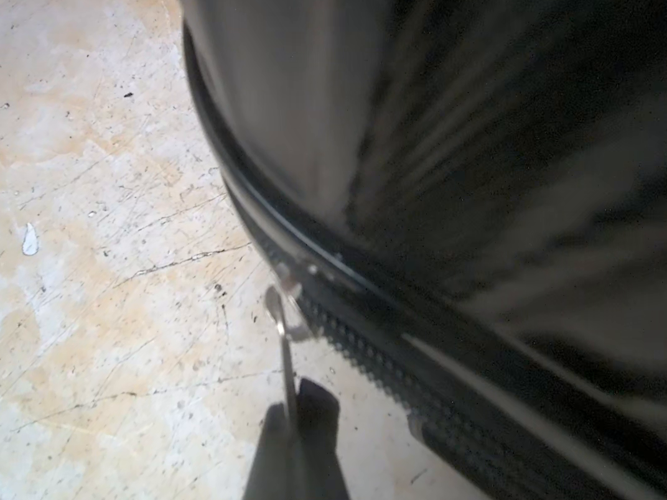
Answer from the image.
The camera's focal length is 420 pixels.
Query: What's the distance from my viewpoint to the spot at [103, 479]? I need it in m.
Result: 0.181 m
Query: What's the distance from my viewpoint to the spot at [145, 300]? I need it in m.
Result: 0.201 m
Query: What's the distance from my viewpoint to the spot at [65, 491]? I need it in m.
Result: 0.178 m
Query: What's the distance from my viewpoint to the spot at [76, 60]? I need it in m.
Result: 0.239 m
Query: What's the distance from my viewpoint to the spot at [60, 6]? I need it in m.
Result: 0.251 m
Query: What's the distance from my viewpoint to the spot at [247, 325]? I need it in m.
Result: 0.200 m
